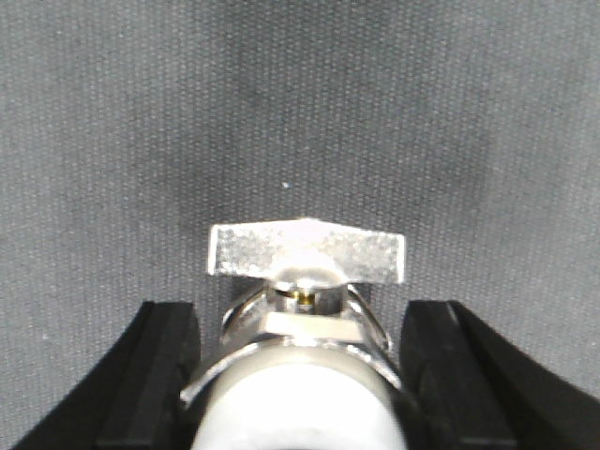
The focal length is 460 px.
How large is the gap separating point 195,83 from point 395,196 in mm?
76

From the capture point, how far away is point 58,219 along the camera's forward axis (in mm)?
160

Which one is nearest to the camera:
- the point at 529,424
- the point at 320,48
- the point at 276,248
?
the point at 529,424

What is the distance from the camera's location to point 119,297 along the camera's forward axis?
0.543ft

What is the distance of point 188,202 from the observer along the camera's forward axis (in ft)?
0.519

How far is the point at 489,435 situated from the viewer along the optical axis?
72 mm

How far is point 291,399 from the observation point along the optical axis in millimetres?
79

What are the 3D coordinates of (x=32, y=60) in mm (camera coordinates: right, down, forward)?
(-84, -47, 147)

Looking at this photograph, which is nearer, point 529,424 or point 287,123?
point 529,424

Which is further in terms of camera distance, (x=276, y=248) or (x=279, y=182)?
(x=279, y=182)

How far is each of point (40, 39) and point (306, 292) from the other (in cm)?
11.6

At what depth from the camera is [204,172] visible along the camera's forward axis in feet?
0.511

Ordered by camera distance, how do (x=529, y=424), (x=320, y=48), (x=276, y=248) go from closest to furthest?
1. (x=529, y=424)
2. (x=276, y=248)
3. (x=320, y=48)

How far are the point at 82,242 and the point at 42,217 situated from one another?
0.61 inches

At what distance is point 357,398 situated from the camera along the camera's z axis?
0.081 meters

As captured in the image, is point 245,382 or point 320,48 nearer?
point 245,382

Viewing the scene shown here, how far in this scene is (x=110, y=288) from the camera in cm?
16.5

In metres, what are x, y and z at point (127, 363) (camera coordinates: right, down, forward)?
(-0.031, 0.028, 0.085)

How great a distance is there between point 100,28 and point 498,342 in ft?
0.460

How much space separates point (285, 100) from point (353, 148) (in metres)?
0.028

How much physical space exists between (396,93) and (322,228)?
0.197ft

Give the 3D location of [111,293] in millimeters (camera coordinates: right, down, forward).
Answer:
(-67, 30, 165)

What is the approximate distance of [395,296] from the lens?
0.166 metres
